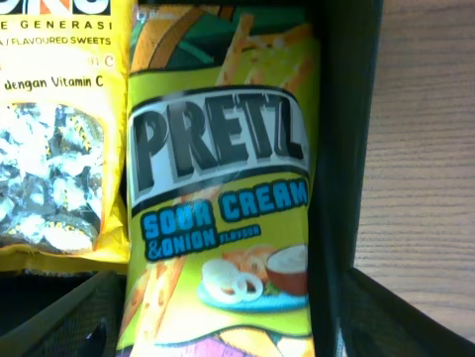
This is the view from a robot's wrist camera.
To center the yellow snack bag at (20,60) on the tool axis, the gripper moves 8.6 cm to the left and 6.0 cm up.
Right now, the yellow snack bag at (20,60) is 12.5 cm from the gripper tips.
